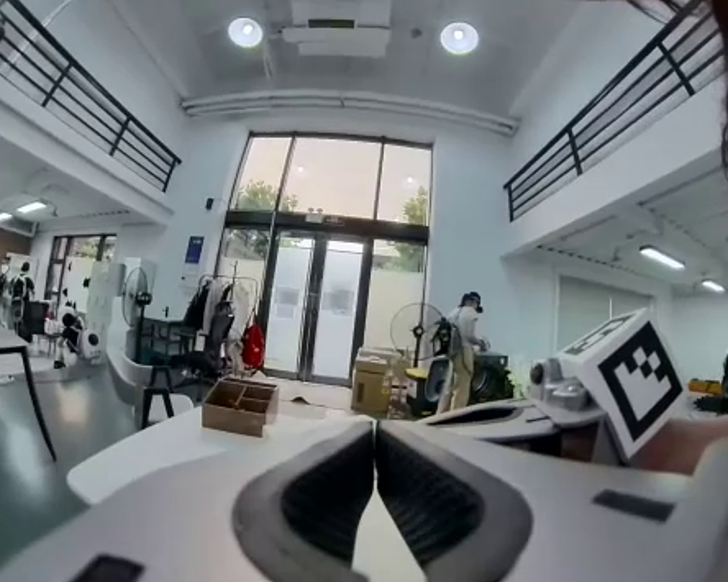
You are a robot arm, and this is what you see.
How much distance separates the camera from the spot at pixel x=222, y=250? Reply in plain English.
The z-distance from the camera to the spot at pixel x=222, y=250 is 3.85 m.

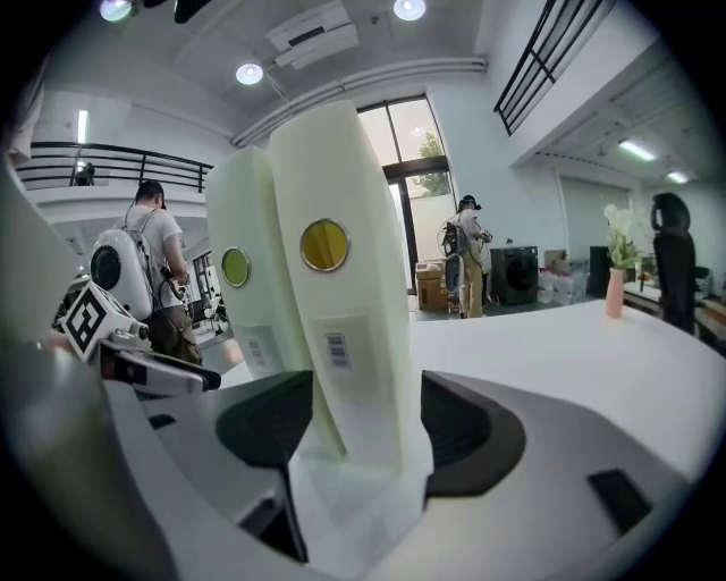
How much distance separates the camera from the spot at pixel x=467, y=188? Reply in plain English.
The z-distance from the camera to the spot at pixel x=467, y=188 is 2.47 m.

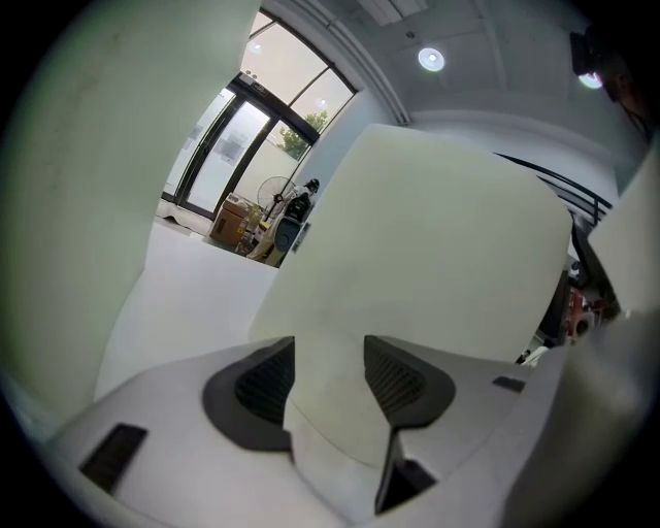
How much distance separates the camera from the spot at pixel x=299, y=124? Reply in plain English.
The z-distance from the camera to the spot at pixel x=299, y=124 is 2.49 m.

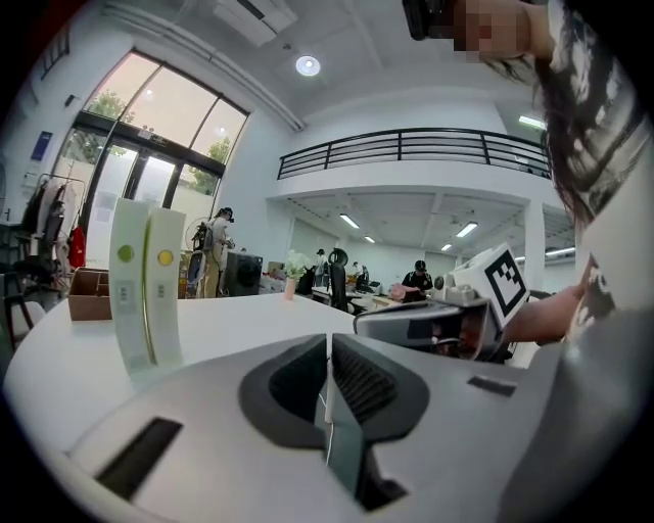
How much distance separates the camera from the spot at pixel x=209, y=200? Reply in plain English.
The z-distance from the camera to the spot at pixel x=209, y=200 is 2.74 m.

